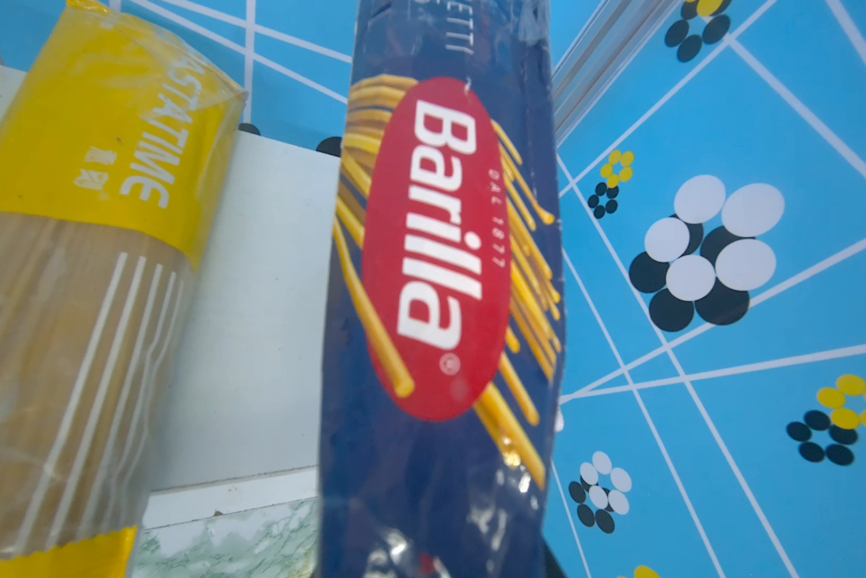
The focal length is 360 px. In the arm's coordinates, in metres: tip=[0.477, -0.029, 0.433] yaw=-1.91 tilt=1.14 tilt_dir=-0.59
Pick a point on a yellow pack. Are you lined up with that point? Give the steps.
Yellow pack: at (53, 279)
Spot straight below the gripper: (425, 517)
Gap right in the image ≈ -0.115 m
Gap up in the image ≈ 0.064 m
Image right, in the arm's axes = (cos(yaw), sin(yaw)) = (cos(-1.91), sin(-1.91)) = (-0.333, -0.943)
Image up, in the arm's axes = (-sin(yaw), cos(yaw)) = (0.943, -0.333)
Move = gap right * image right + gap up * image up = -0.115 * (-0.333, -0.943) + 0.064 * (0.943, -0.333) = (0.099, 0.087) m
New position = tip + move = (0.477, -0.029) + (0.099, 0.087) = (0.576, 0.058) m
Distance to move = sqrt(0.099^2 + 0.087^2) = 0.132 m
Lined up (within 0.02 m)? 0.132 >= 0.02, so no
